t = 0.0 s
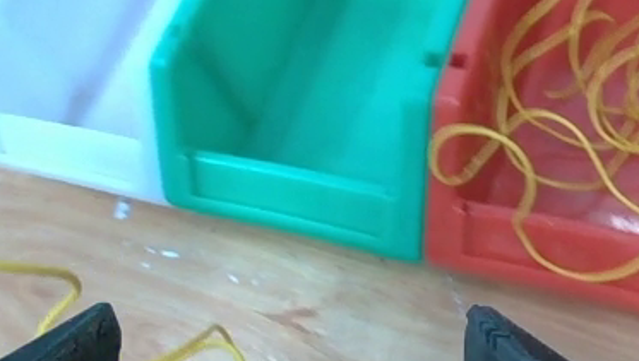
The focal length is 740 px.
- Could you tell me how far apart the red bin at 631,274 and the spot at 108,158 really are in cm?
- 22.8 cm.
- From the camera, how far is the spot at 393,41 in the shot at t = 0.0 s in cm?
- 37.2 cm.
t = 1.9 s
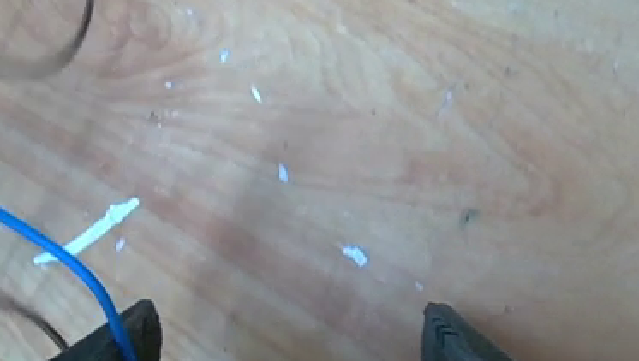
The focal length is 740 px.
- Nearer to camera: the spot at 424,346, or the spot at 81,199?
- The spot at 424,346.
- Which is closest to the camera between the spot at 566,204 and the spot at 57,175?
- The spot at 566,204.
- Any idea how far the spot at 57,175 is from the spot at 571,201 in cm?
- 12.8 cm.
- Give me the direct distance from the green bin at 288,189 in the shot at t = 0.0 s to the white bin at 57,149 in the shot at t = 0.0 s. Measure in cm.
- 12.9 cm.
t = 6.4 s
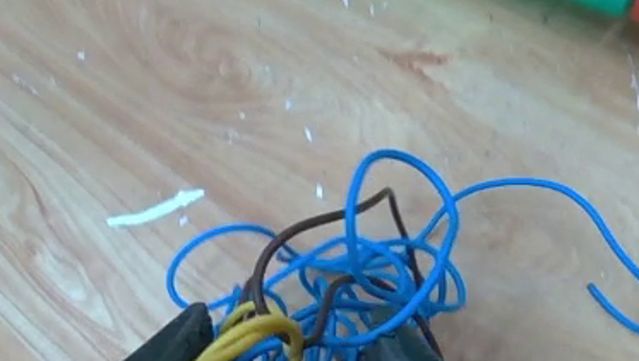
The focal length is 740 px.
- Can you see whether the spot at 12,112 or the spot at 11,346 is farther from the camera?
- The spot at 12,112.
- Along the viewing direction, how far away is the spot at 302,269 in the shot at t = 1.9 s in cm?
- 16.4 cm.
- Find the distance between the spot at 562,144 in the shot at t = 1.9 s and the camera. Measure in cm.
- 15.1 cm.
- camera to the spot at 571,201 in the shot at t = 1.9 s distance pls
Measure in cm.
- 14.8 cm.
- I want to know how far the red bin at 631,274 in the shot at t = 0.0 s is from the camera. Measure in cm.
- 24.4 cm.
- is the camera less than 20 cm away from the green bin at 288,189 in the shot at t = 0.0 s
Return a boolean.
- False
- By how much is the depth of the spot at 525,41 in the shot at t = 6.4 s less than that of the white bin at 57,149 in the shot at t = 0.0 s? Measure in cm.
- 10.9 cm.
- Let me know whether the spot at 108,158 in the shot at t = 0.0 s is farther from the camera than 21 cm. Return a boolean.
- True
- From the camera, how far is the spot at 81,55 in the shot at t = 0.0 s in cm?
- 42.2 cm.
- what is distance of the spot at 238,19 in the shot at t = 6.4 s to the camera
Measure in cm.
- 27.3 cm.
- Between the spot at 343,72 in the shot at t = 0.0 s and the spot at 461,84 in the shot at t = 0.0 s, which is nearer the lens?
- The spot at 461,84 in the shot at t = 0.0 s.
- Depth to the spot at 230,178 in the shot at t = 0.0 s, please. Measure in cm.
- 31.1 cm.
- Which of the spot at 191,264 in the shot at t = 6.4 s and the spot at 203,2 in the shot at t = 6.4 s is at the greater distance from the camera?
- The spot at 203,2 in the shot at t = 6.4 s.
